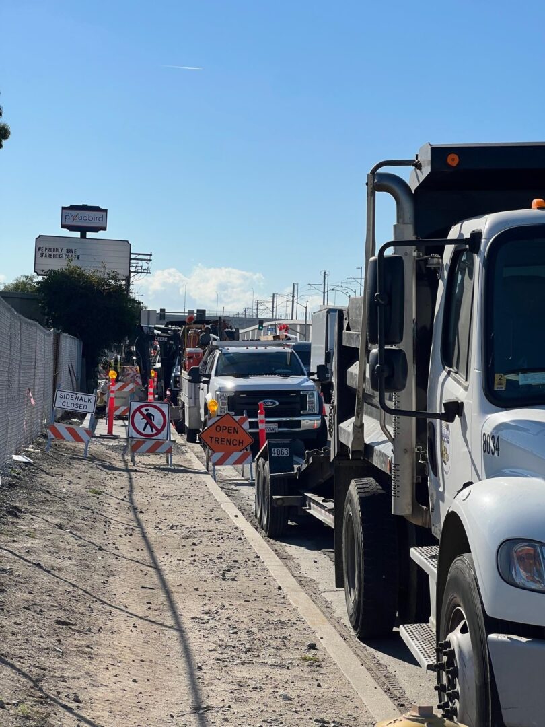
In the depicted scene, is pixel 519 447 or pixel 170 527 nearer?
pixel 519 447

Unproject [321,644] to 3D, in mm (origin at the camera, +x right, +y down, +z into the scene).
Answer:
(338, 1944, 6664)

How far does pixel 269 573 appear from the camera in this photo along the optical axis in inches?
355

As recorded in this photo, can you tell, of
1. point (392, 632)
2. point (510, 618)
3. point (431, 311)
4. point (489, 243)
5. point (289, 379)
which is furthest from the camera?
point (289, 379)

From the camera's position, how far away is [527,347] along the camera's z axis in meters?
4.51

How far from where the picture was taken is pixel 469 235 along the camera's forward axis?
5070 millimetres

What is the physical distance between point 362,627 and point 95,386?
123 ft

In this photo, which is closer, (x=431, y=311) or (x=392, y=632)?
(x=431, y=311)

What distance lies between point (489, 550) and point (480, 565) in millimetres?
115

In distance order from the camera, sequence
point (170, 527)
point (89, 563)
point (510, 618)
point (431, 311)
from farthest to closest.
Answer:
point (170, 527) → point (89, 563) → point (431, 311) → point (510, 618)

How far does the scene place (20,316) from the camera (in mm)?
15492

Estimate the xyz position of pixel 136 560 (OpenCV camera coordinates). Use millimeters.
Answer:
(-1331, 1932, 9453)

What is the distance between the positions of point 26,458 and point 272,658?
8530 millimetres

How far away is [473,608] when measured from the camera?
3.79 m

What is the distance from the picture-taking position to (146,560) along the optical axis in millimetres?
9492

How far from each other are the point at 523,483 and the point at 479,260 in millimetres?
1336

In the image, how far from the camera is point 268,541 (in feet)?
35.3

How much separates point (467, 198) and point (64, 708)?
385cm

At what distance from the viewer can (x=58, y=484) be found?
13.3 m

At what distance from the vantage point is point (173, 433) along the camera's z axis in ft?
84.1

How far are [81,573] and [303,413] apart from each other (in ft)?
28.6

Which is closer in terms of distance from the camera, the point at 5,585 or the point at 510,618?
the point at 510,618

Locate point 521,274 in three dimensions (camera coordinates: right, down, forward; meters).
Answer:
(1.21, -0.43, 4.68)
